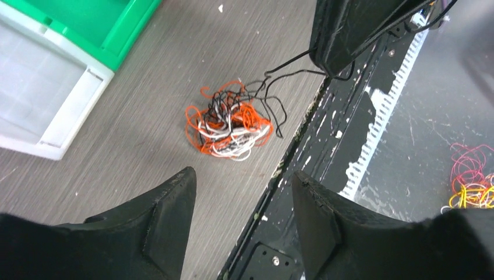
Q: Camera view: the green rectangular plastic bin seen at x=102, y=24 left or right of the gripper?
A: left
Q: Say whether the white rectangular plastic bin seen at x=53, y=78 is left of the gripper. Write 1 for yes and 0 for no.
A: 1
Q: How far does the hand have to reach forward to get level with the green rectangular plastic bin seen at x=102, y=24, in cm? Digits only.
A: 24.1
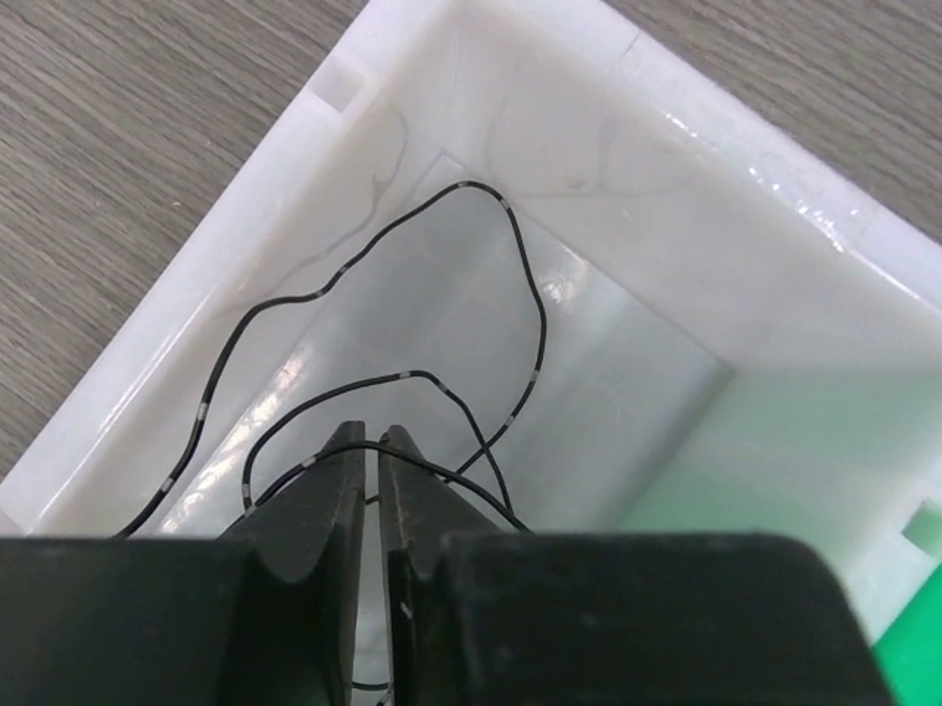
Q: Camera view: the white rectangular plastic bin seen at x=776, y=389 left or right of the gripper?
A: right
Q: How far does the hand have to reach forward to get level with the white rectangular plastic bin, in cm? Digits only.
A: 0.8
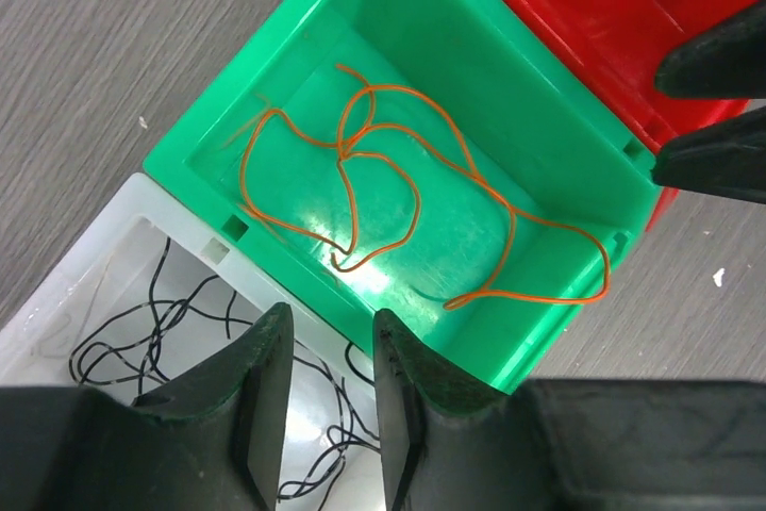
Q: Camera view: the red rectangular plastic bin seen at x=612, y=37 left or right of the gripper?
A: right
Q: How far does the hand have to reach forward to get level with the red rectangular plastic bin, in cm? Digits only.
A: 15.9
